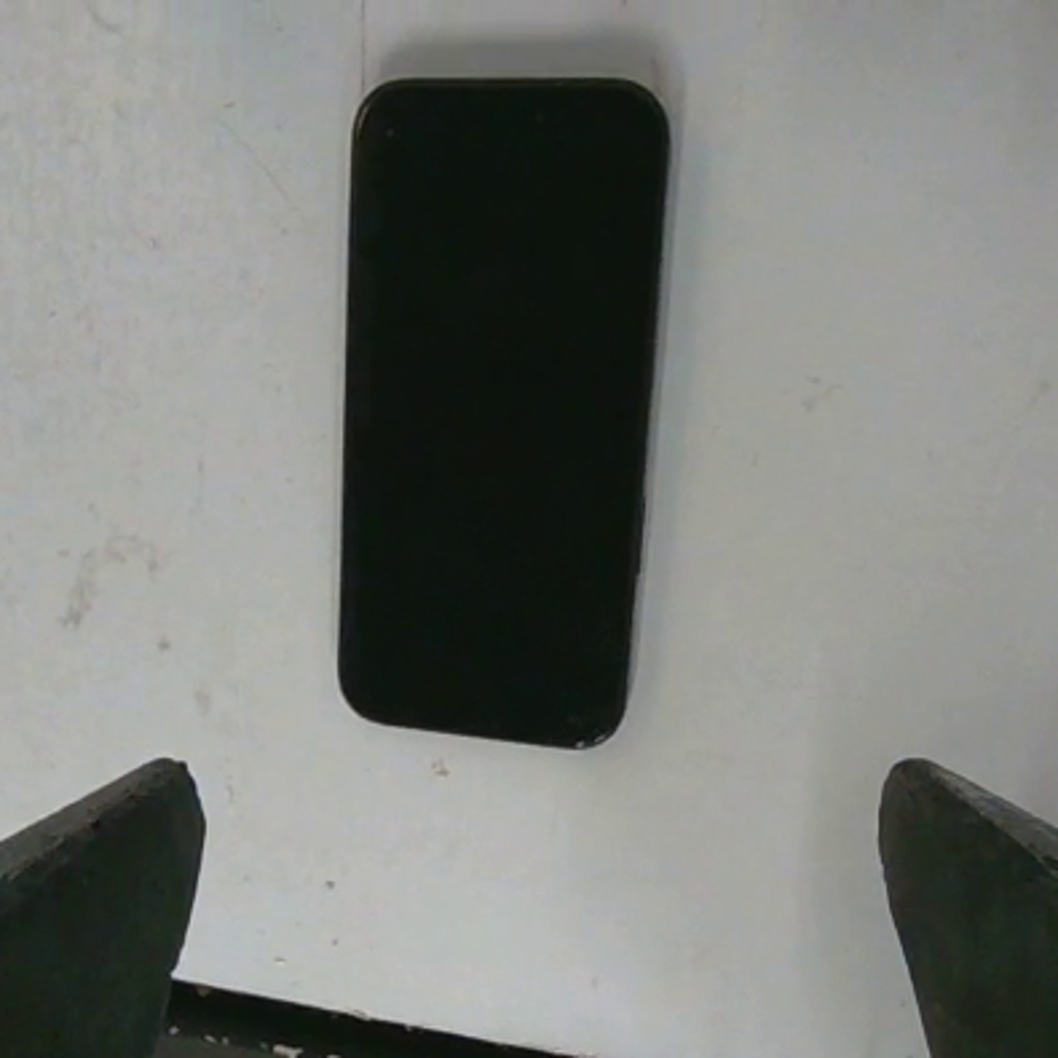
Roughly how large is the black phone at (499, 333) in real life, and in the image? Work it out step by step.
True size ≈ 14.6 cm
Edge pixels: (474, 735), (515, 80)
Apparent size = √((515 - 474)² + (735 - 80)²) = 656 px
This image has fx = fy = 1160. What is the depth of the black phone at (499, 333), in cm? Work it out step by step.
Distance from the camera = focal length · true size / apparent size = 1160 · 14.6 / 656 = 25.8 cm
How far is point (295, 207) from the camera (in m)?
0.270
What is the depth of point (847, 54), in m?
0.239
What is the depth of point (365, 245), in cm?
26.2
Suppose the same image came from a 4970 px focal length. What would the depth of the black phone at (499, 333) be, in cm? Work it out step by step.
Distance from the camera = focal length · true size / apparent size = 4970 · 14.6 / 656 = 110.6 cm
